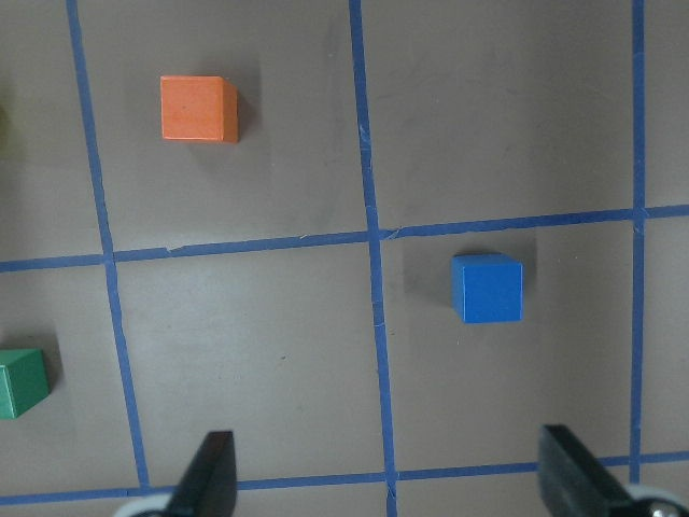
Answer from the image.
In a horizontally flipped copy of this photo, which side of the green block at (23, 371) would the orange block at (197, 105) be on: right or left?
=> Left.
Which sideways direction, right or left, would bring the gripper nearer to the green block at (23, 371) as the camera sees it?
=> Left.
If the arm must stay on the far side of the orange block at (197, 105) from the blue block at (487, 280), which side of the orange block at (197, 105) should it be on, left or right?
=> Left.
